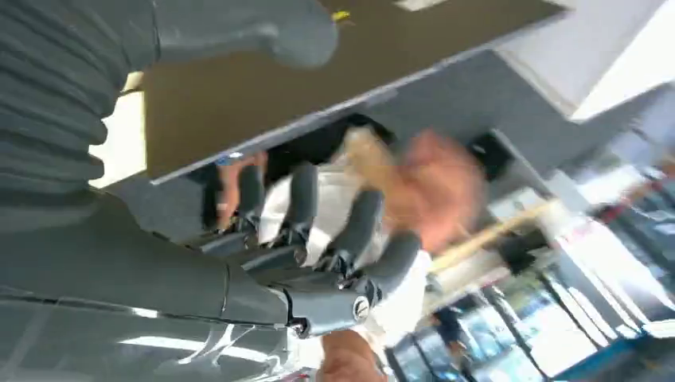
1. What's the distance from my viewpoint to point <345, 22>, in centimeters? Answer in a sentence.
From where the picture was taken, point <345, 22> is about 33.4 centimeters away.
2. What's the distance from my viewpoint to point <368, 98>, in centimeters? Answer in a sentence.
From where the picture was taken, point <368, 98> is about 25.8 centimeters away.
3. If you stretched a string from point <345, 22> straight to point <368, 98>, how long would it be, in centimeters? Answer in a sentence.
Between point <345, 22> and point <368, 98>, the distance is 12.3 centimeters.
